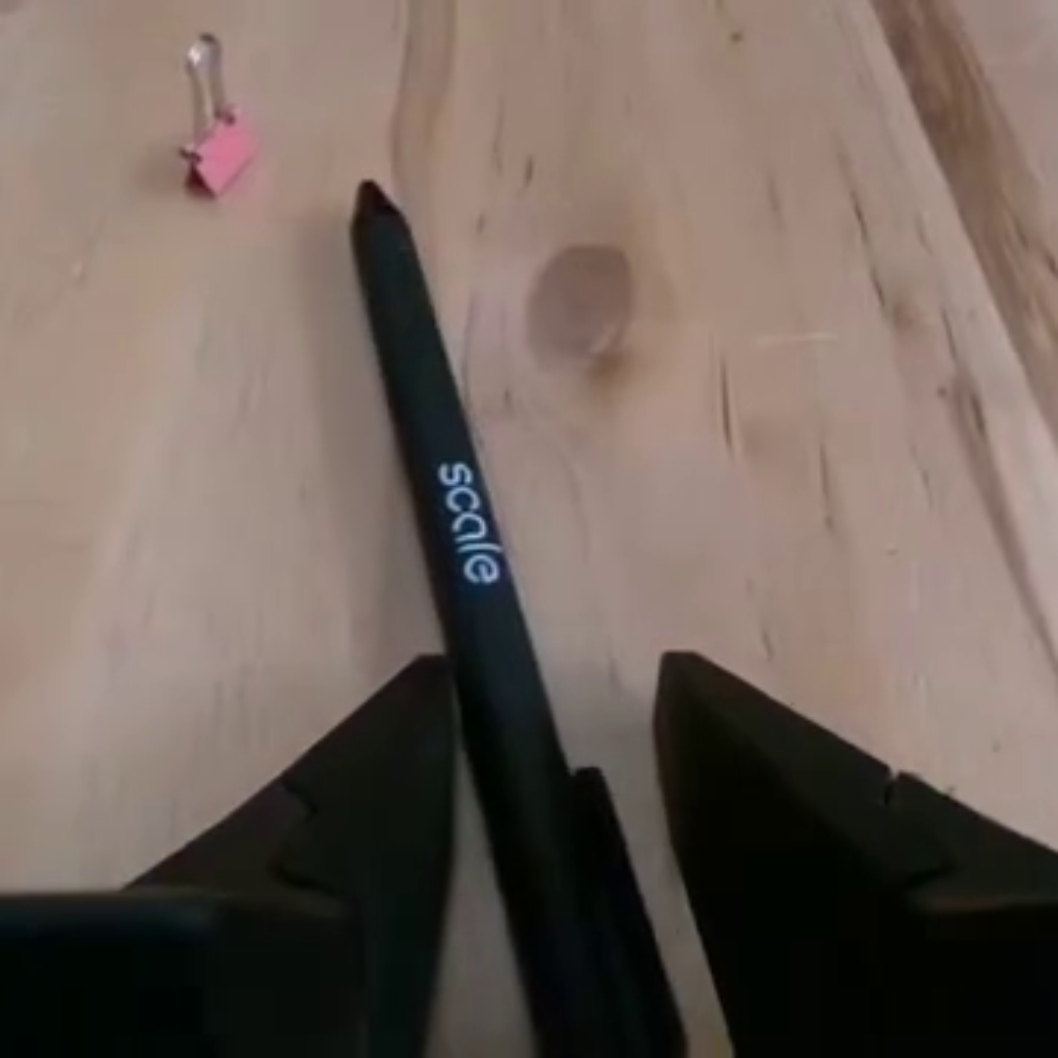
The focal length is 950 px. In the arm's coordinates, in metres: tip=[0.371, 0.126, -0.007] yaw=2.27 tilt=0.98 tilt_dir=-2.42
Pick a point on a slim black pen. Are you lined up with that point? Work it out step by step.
Slim black pen: pixel (456, 530)
Spot straight below the gripper: (576, 709)
Gap right in the image ≈ -0.015 m
Gap up in the image ≈ 0.020 m
Image right, in the arm's axes = (cos(yaw), sin(yaw)) = (cos(2.27), sin(2.27)) = (-0.644, 0.765)
Image up, in the arm's axes = (-sin(yaw), cos(yaw)) = (-0.765, -0.644)
Move = gap right * image right + gap up * image up = -0.015 * (-0.644, 0.765) + 0.020 * (-0.765, -0.644) = (-0.006, -0.024) m
Target = tip + move = (0.371, 0.126) + (-0.006, -0.024) = (0.365, 0.102) m
Length of the move = sqrt((-0.006)^2 + (-0.024)^2) = 0.025 m
Lined up (within 0.02 m)? 0.025 >= 0.02, so no
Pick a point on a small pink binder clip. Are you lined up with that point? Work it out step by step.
Small pink binder clip: pixel (218, 148)
Spot straight below the gripper: (576, 709)
Gap right in the image ≈ -0.059 m
Gap up in the image ≈ 0.105 m
Image right, in the arm's axes = (cos(yaw), sin(yaw)) = (cos(2.27), sin(2.27)) = (-0.644, 0.765)
Image up, in the arm's axes = (-sin(yaw), cos(yaw)) = (-0.765, -0.644)
Move = gap right * image right + gap up * image up = -0.059 * (-0.644, 0.765) + 0.105 * (-0.765, -0.644) = (-0.042, -0.113) m
Target = tip + move = (0.371, 0.126) + (-0.042, -0.113) = (0.329, 0.013) m
Length of the move = sqrt((-0.042)^2 + (-0.113)^2) = 0.121 m
Lined up (within 0.02 m)? 0.121 >= 0.02, so no
